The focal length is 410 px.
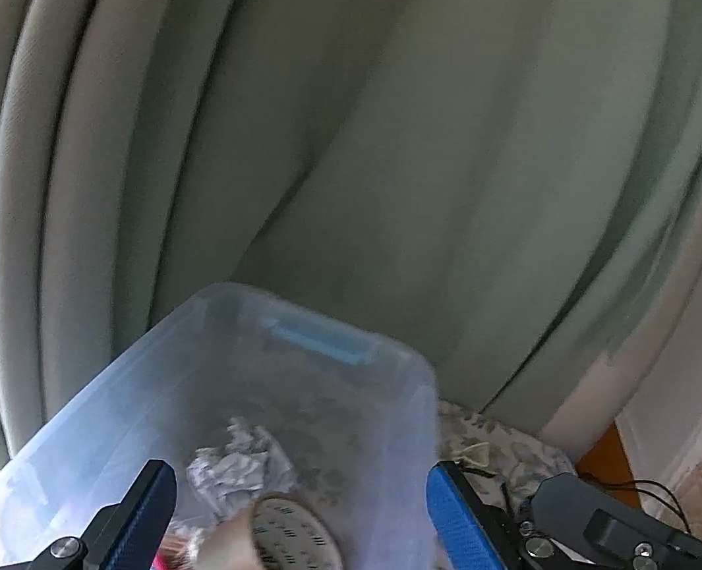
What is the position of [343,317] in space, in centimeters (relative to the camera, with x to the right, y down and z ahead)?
(-1.0, 4.4, 55.8)

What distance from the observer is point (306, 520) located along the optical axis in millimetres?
222

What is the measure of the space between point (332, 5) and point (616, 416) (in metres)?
0.683

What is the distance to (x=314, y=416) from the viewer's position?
1.334 ft

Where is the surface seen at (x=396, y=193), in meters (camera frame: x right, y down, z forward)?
(0.055, -0.109, 0.474)

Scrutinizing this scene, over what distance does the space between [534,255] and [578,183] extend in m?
0.108

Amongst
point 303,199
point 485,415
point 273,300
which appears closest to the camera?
point 273,300

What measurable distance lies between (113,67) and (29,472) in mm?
266

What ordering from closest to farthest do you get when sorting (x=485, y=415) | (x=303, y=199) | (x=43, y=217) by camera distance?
(x=43, y=217)
(x=303, y=199)
(x=485, y=415)

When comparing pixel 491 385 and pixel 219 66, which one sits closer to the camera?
pixel 219 66

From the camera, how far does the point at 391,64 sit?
1.335 feet

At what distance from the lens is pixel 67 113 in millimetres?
205

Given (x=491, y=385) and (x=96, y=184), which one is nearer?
(x=96, y=184)

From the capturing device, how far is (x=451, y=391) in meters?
0.587

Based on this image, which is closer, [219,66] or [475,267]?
[219,66]

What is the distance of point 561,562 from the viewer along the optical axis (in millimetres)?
60

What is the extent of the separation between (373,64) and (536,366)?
0.458 metres

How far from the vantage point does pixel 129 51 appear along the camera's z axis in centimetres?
22.2

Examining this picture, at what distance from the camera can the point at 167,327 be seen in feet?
1.065

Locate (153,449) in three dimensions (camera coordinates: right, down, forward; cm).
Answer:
(-18.6, 15.3, 33.0)

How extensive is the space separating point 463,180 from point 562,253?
0.502 feet

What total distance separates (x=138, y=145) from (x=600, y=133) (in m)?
0.499

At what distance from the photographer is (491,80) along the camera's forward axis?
0.406 m
